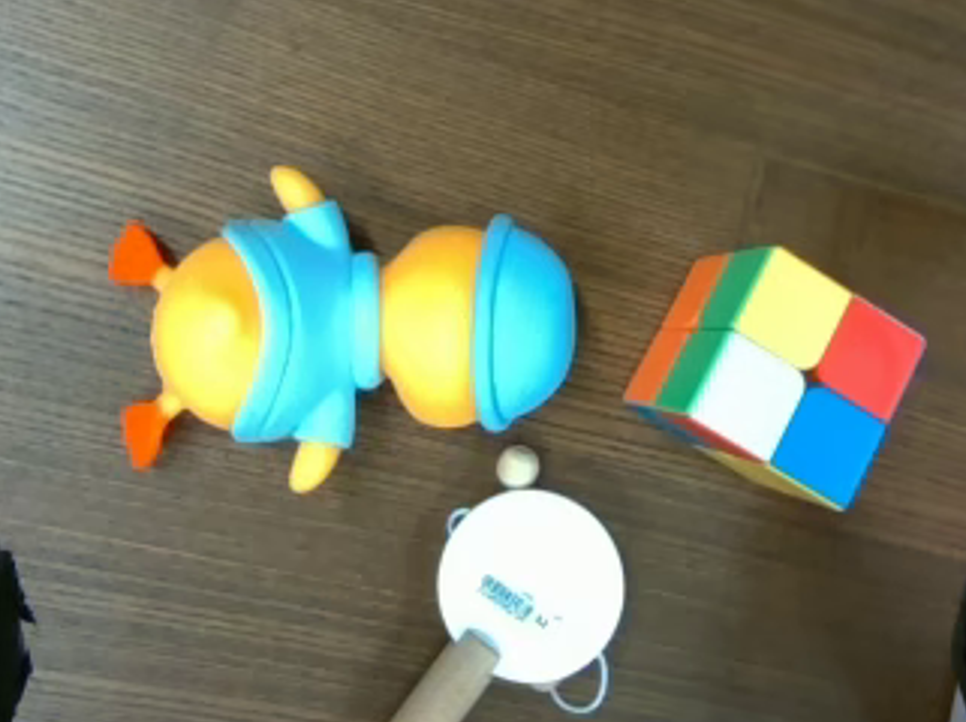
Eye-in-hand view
Input: Would the blue-and-orange toy appear on the right or left if this photo were shown mirrored?
Output: right
Input: If horizontal pixel positions are counted from the image's right edge, is the two-by-two puzzle cube at pixel (777, 368)'s value smaller or larger than the gripper's?
Output: smaller
Input: When the wooden handle is pulled away from the blue-and-orange toy, which side of the wooden handle goes last, left or right?
Output: left
Input: In 'from the camera, the two-by-two puzzle cube at pixel (777, 368) is on the ___ of the wooden handle', which option is correct, right or left?
Output: right
